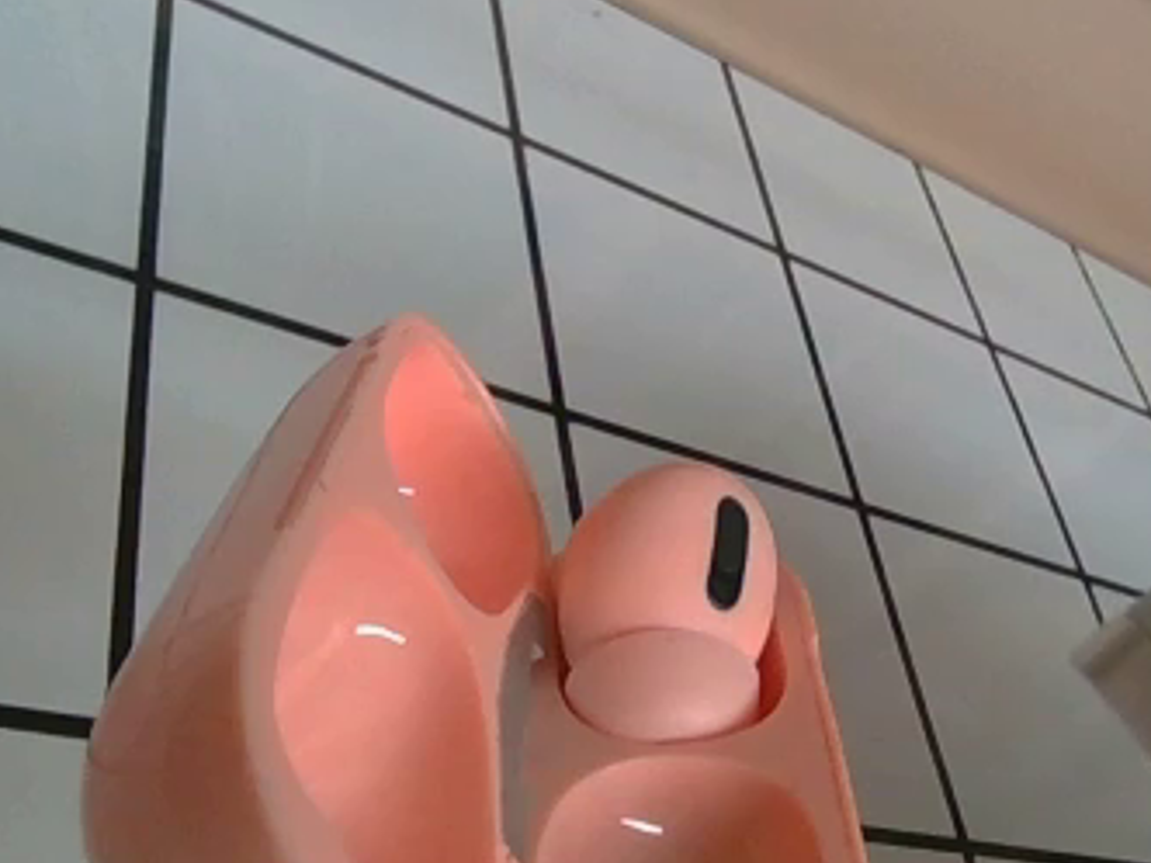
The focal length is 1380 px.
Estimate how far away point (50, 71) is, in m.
0.292
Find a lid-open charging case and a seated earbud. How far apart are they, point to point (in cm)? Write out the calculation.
Lid-open charging case: at (580, 857), depth: about 7.5 cm
Seated earbud: at (667, 597), depth: about 8.7 cm
Difference in the image plane: about 1.4 cm
Depth difference = 8.7 - 7.5 = 1.2 cm
Distance = sqrt(difference in the image plane^2 + depth difference^2) = sqrt(1.4^2 + 1.2^2) = 1.8 cm
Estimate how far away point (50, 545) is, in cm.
22.9
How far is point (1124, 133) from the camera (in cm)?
61.3
